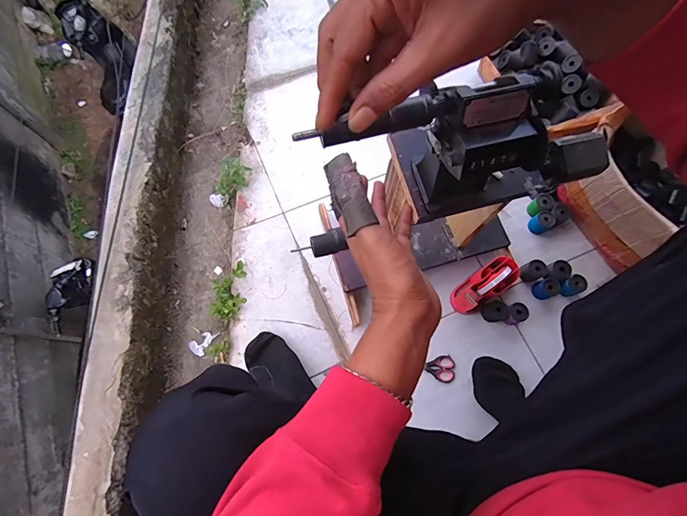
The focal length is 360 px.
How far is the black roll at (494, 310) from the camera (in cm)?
83.3
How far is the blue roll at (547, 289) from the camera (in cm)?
85.0
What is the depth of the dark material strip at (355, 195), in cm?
32.1
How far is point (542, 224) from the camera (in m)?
0.887
